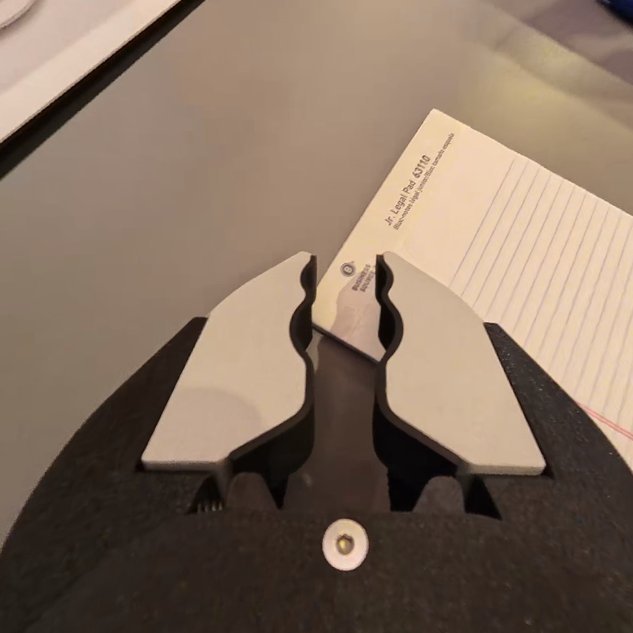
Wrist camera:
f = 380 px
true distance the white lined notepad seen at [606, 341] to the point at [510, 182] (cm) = 8.5
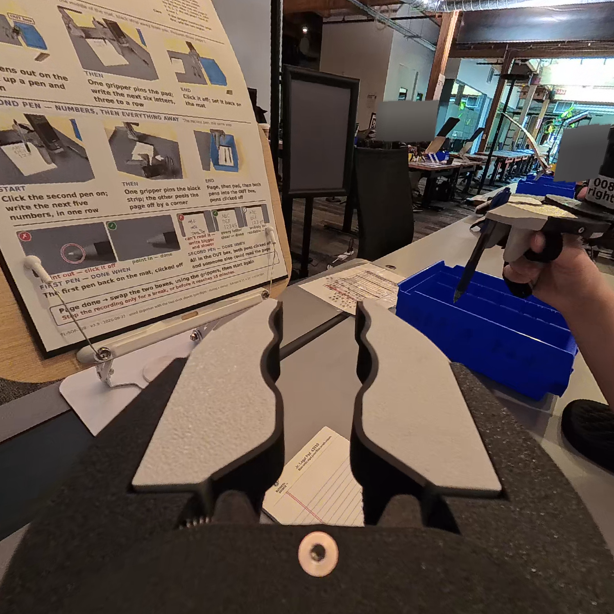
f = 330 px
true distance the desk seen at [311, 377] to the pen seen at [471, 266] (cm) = 27.2
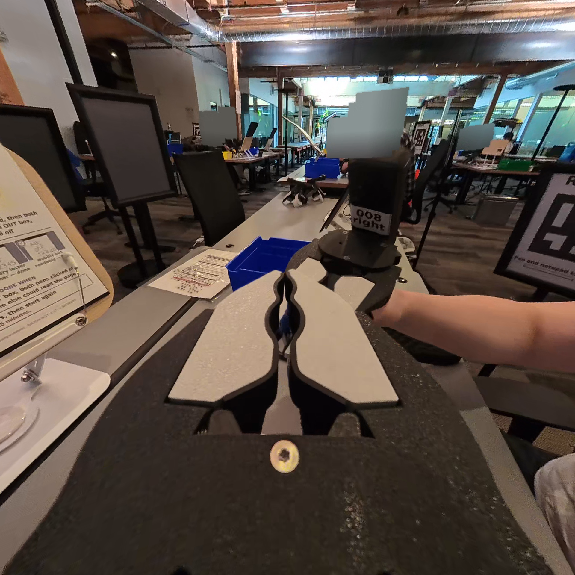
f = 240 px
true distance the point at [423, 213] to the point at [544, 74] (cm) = 441.8
